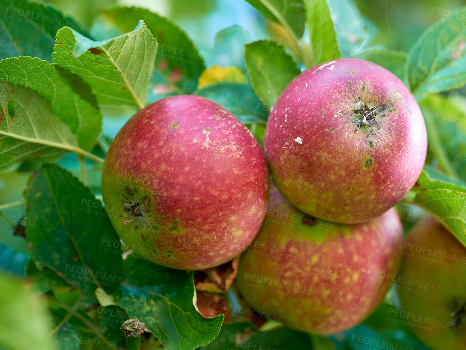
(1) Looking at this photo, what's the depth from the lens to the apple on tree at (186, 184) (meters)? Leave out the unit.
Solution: 0.228
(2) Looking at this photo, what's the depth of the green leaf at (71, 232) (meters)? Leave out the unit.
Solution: 0.268
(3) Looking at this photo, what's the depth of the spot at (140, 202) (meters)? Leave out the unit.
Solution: 0.235
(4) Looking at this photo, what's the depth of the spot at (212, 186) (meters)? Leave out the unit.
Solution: 0.230
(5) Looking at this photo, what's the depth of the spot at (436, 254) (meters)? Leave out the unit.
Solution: 0.299
